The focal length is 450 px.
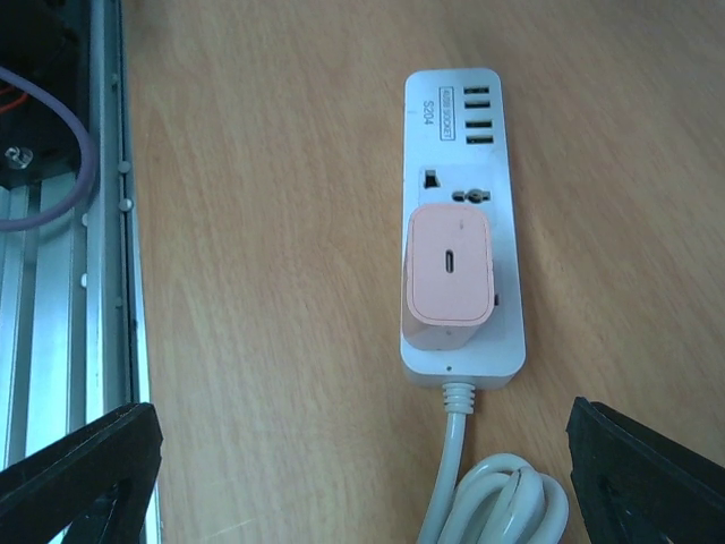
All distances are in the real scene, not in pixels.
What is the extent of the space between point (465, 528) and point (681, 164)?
0.207m

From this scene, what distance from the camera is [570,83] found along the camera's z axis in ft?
0.842

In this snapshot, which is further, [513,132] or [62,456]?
[513,132]

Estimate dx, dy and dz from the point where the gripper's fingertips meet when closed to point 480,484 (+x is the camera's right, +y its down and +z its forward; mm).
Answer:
(45, 46, 69)

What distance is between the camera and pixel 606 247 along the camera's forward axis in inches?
8.49

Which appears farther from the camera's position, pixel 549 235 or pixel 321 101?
pixel 321 101

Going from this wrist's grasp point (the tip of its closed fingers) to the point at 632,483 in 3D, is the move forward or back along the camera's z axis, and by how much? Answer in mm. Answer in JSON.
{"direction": "back", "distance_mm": 23}

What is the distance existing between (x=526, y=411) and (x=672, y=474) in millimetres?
134

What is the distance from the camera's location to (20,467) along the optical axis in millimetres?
64

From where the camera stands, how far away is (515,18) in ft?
0.925

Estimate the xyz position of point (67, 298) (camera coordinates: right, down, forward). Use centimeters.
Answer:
(-15.8, 1.6, 23.9)

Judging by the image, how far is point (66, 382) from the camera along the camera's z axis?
22.0 centimetres

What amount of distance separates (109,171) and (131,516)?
0.247 meters

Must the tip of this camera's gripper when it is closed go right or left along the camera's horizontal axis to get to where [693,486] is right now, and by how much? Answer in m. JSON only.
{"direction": "right", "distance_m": 0.045}

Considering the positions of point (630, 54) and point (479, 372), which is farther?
point (630, 54)

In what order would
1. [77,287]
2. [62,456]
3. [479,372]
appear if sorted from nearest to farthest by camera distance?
[62,456] → [479,372] → [77,287]

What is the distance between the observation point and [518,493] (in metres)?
0.141

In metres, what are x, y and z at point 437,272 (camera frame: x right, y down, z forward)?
(0.025, 0.001, 0.143)

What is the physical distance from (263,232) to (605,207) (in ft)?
0.583

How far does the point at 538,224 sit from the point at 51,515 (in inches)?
8.58

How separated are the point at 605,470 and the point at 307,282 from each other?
0.166 meters

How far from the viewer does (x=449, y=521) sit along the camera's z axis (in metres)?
0.161

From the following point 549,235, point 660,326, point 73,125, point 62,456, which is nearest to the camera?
point 62,456

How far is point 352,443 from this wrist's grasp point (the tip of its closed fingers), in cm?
10.8

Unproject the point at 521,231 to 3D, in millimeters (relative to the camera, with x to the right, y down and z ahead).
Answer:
(82, -19, 224)

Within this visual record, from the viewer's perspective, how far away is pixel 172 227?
0.251 meters

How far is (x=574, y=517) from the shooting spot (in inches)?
6.85
